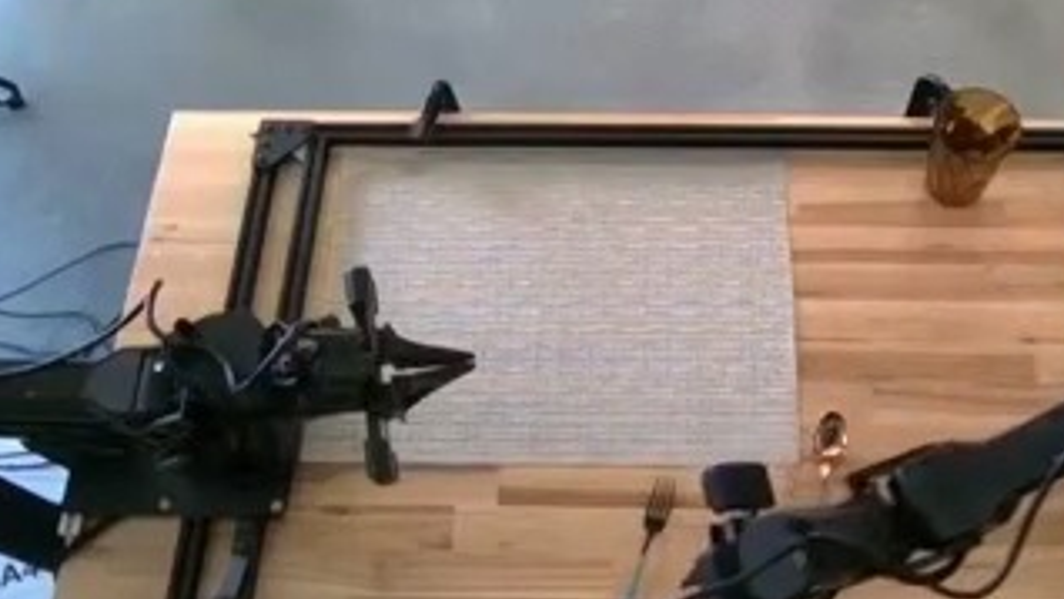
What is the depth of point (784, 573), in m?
0.712
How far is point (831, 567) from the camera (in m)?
0.705
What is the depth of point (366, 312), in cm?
92.3
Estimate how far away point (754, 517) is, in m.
0.857
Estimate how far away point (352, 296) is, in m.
0.902
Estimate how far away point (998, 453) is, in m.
0.718
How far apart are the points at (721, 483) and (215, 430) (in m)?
0.439
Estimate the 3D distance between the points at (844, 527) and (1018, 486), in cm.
11.8
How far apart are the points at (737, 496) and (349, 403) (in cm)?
32.5
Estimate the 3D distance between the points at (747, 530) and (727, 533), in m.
0.018
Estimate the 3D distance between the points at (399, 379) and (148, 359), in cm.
20.0
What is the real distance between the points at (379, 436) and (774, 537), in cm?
34.7
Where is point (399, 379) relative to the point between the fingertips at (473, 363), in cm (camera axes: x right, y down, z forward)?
-5.3, 1.2, -4.0
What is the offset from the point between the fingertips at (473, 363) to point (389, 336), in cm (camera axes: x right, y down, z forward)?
-6.4, -2.4, -3.4
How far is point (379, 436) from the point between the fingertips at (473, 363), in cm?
10.5
